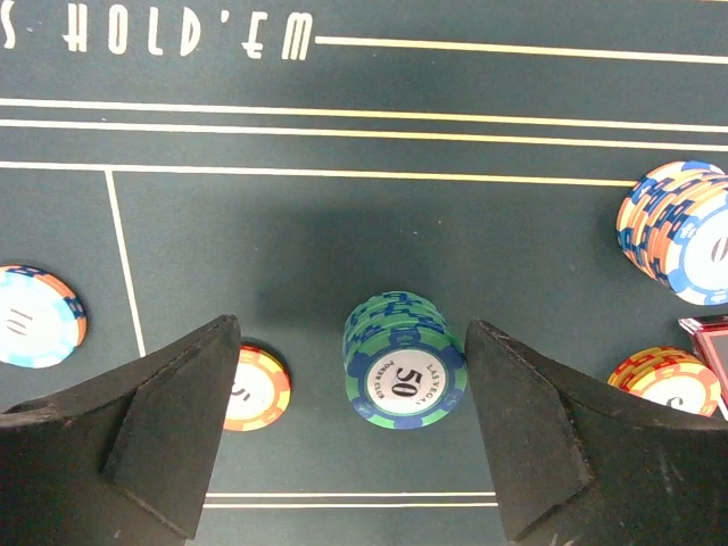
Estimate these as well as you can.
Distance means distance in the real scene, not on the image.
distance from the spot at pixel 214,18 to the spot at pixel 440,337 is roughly 0.116 meters
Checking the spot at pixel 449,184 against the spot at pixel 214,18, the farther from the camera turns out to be the spot at pixel 449,184.
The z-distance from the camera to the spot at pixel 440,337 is 0.141 meters.
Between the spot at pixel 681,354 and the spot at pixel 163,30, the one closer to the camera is the spot at pixel 163,30.
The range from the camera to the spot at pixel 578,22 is 0.133 meters.
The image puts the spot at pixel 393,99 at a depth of 0.140 meters.
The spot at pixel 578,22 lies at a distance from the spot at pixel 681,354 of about 0.132 meters.
